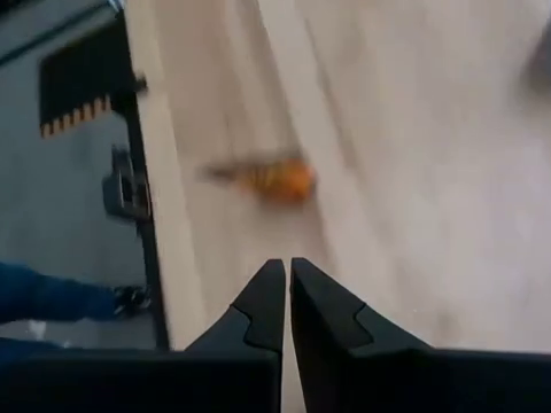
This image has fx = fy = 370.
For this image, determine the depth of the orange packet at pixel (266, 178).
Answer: 304 mm
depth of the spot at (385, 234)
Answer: 339 mm
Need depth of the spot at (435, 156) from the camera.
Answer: 343 mm
